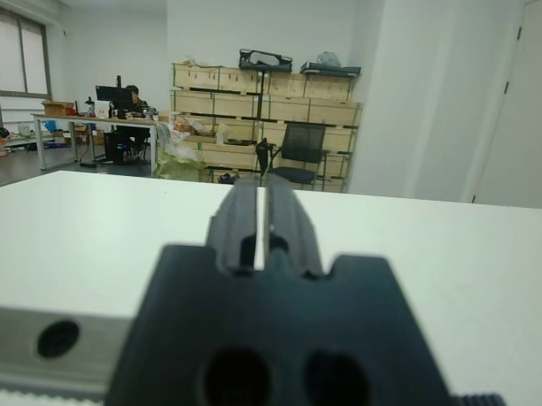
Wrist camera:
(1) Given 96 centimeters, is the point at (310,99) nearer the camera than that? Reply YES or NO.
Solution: NO
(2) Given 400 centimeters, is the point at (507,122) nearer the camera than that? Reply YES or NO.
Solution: YES
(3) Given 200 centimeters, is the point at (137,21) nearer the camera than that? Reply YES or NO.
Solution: NO
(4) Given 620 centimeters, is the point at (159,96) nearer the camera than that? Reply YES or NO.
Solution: YES
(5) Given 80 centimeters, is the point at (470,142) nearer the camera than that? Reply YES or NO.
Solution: NO
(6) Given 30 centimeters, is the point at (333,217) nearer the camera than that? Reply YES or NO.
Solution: NO
